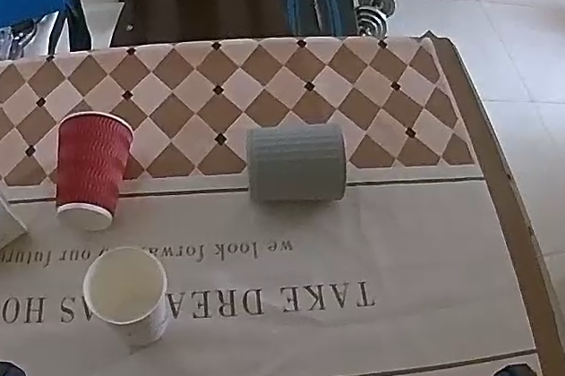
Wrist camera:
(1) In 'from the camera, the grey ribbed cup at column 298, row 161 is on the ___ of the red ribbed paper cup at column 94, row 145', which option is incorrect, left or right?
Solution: Left.
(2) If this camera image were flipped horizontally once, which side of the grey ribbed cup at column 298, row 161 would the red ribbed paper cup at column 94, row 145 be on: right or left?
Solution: Right.
